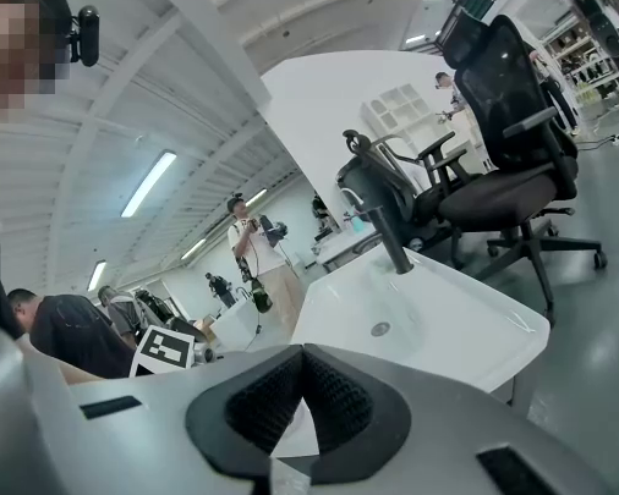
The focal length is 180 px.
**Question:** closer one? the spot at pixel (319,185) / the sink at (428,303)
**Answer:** sink at (428,303)

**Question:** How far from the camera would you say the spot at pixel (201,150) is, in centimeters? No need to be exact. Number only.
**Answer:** 239

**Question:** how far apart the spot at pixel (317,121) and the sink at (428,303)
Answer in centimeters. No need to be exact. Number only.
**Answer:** 309

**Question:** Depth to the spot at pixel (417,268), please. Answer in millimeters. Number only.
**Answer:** 420

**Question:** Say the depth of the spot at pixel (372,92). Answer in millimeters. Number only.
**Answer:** 2502

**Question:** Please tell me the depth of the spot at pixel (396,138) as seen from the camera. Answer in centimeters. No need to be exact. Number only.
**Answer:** 155

